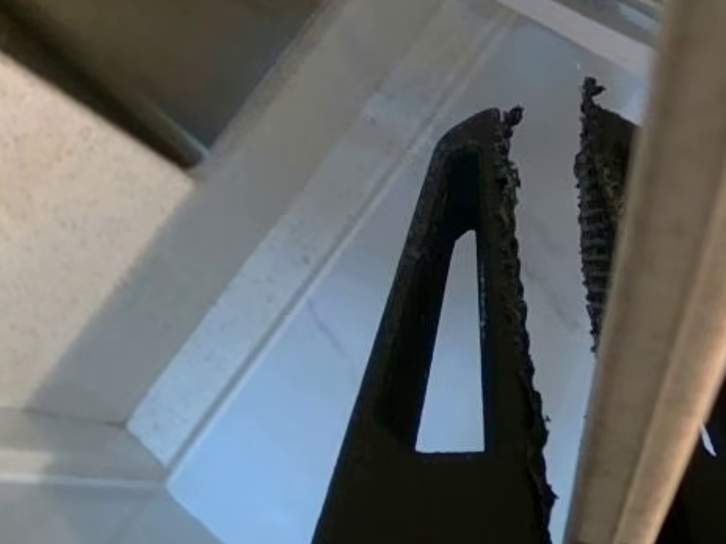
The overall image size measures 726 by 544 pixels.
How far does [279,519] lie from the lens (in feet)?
2.100

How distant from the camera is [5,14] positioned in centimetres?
63.8

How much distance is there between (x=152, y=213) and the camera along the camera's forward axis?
1.864ft

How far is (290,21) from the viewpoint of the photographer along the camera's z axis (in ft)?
2.028

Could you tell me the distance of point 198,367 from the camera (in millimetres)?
666

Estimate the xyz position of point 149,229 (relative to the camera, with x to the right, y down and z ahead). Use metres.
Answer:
(-0.118, -0.025, 0.574)

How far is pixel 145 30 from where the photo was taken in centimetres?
64.1

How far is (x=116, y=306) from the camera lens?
591 millimetres

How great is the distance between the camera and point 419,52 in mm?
647

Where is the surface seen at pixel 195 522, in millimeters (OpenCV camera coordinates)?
(-102, 153, 650)

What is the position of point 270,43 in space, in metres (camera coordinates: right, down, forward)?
(-0.057, -0.141, 0.619)

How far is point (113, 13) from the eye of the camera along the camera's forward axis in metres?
0.648
